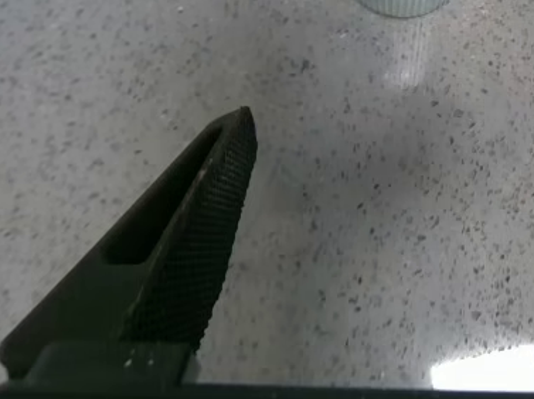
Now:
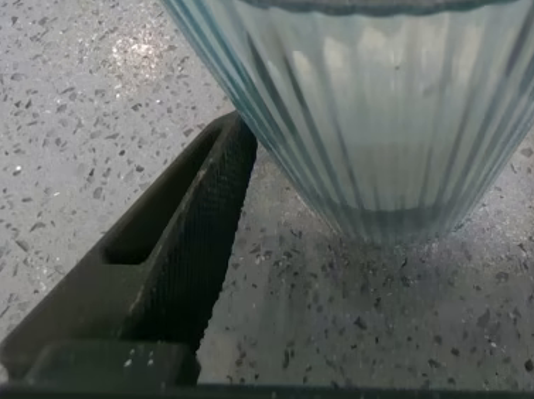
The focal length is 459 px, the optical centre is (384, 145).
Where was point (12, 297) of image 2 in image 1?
[213, 76]
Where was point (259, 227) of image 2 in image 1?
[337, 19]
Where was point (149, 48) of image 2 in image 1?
out of view
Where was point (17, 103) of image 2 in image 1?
out of view
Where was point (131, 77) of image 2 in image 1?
out of view
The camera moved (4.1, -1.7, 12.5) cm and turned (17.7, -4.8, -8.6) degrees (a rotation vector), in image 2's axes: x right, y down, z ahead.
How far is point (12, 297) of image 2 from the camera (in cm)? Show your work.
In image 1: (213, 76)
Lens distortion: too large to triangulate
Depth: about 13.8 cm
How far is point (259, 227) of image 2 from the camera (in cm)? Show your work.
In image 1: (337, 19)
Lens distortion: small
Corrected for the turn = (337, 19) rotated by (-17.7, 4.8, 8.6) degrees = (385, 161)
Parallax in x = 385 - 259 = 126 px
Pixels from centre = 385 - 384 = 1 px
Depth = (focal length * move right - pixels from centre * move ahead) / parallax = (459 * 4.1 - 1 * 12.5) / 126 = (1881.9 - 12.5) / 126 = 1869.4 / 126 = 14.8 cm
